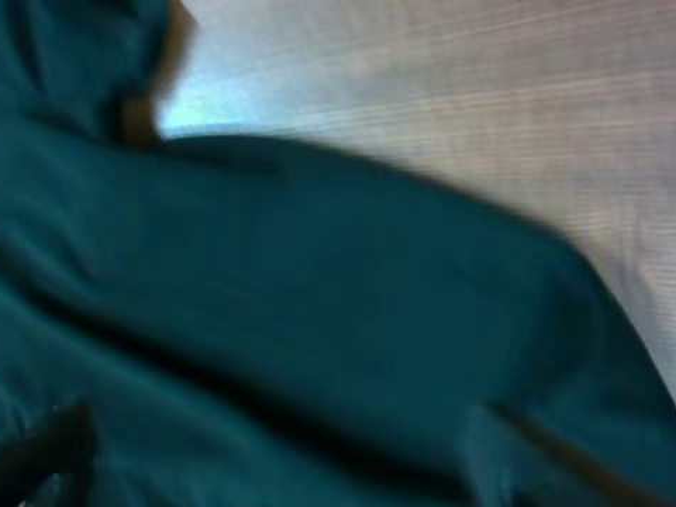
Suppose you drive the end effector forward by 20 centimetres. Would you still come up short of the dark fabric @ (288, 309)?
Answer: Nope
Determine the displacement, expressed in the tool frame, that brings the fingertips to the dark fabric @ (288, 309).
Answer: Left by 0.2 centimetres, down by 4.8 centimetres, forward by 12.2 centimetres
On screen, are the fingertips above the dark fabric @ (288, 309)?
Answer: Nope
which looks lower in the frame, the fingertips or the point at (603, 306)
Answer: The fingertips
